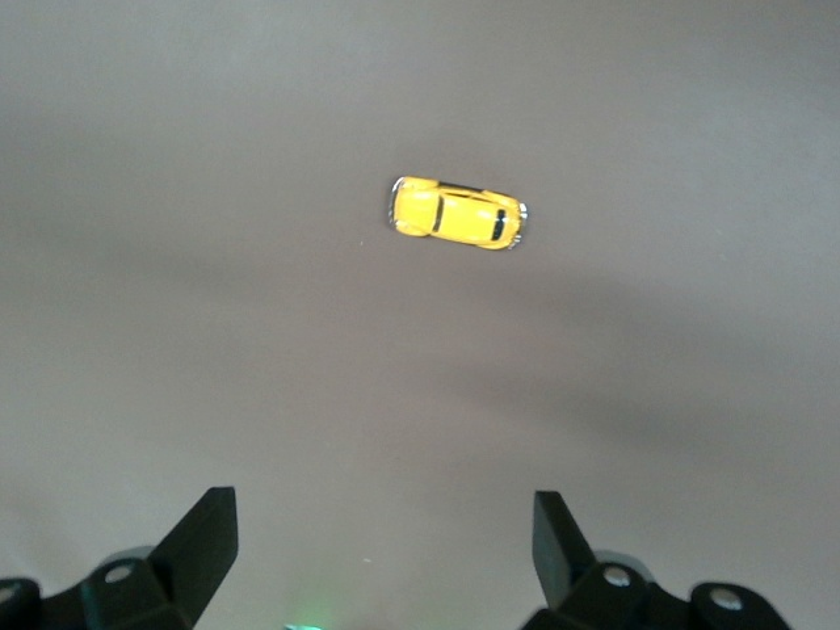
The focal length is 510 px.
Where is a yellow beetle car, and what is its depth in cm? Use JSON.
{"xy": [486, 219], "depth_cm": 40.6}
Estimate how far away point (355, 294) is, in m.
0.47
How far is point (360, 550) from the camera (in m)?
0.56
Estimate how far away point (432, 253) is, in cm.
45.1
